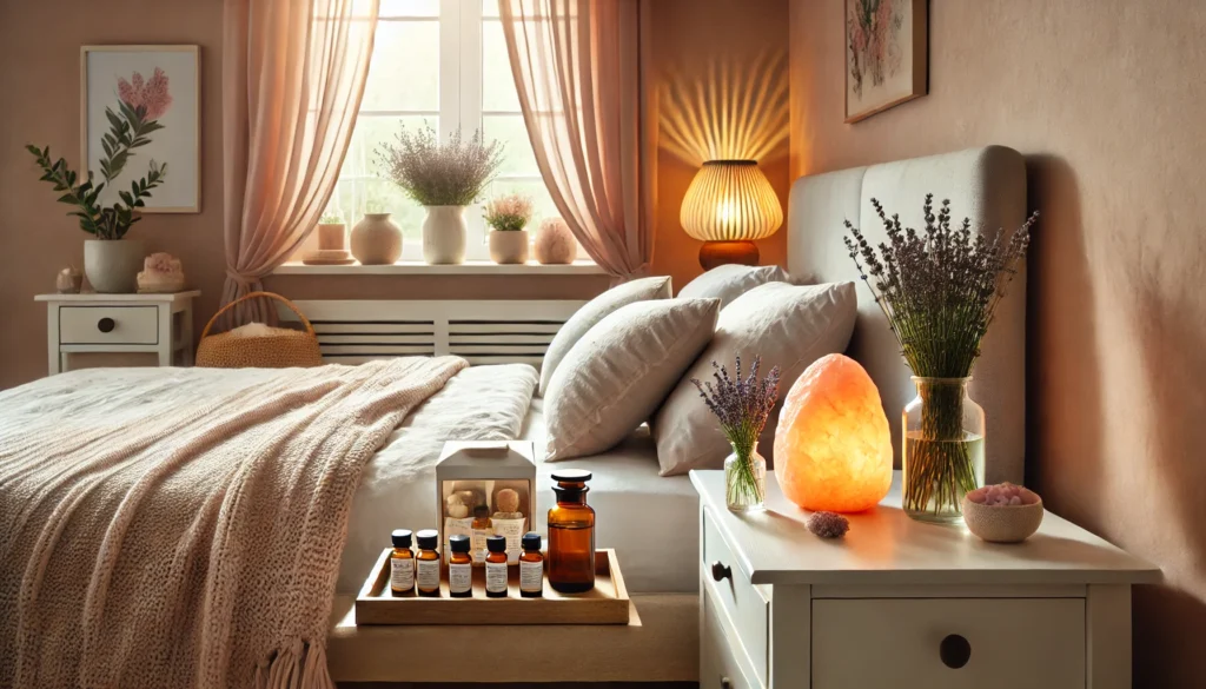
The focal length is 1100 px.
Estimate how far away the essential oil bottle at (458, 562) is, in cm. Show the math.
Edges: (460, 534), (460, 597)
Real span ≈ 9.2 cm
Span in pixels = 597 − 534 = 63 px
Distance from the camera = focal length × real span / span in pixels = 1100 × 9.2 / 63 = 160.6 cm
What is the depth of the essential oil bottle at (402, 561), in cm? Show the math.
Edges: (402, 529), (402, 594)
Real span ≈ 9.8 cm
Span in pixels = 594 − 529 = 65 px
Distance from the camera = focal length × real span / span in pixels = 1100 × 9.8 / 65 = 165.8 cm
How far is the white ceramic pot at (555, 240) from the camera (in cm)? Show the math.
Edges: (555, 216), (555, 264)
Real span ≈ 20.0 cm
Span in pixels = 264 − 216 = 48 px
Distance from the camera = focal length × real span / span in pixels = 1100 × 20.0 / 48 = 458.3 cm
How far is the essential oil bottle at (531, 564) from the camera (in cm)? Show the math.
Edges: (531, 531), (531, 597)
Real span ≈ 9.7 cm
Span in pixels = 597 − 531 = 66 px
Distance from the camera = focal length × real span / span in pixels = 1100 × 9.7 / 66 = 161.7 cm
